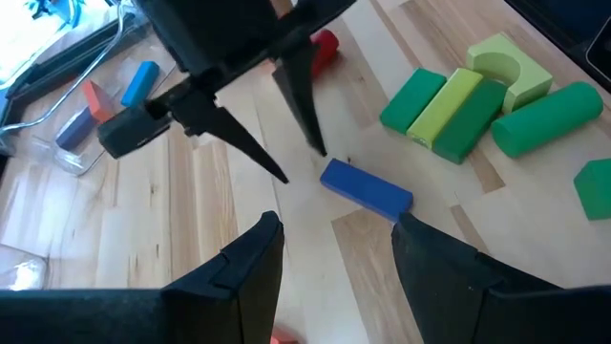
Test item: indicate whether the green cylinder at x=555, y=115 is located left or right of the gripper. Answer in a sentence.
Compared with the jaws, the green cylinder at x=555, y=115 is off to the right.
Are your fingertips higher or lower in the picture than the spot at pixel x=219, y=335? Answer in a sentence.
The fingertips are higher in the picture.
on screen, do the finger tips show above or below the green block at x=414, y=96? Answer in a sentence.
In the picture, the finger tips are below the green block at x=414, y=96.
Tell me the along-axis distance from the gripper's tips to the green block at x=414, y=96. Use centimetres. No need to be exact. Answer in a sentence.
Projected onto the approach axis, the distance from the fingertips to the green block at x=414, y=96 comes to 18 centimetres.
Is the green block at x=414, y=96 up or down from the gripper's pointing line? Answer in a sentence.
To aim directly at the green block at x=414, y=96, the end effector must shift, in its own frame, up.
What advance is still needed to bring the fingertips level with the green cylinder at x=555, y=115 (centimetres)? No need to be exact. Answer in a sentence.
The fingertips would draw even with the green cylinder at x=555, y=115 after a forward move of 12 centimetres.
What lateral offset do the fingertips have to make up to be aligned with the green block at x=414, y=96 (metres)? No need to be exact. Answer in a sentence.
Relative to the jaws, the side-to-side position of the green block at x=414, y=96 is 0.08 metres to the right.
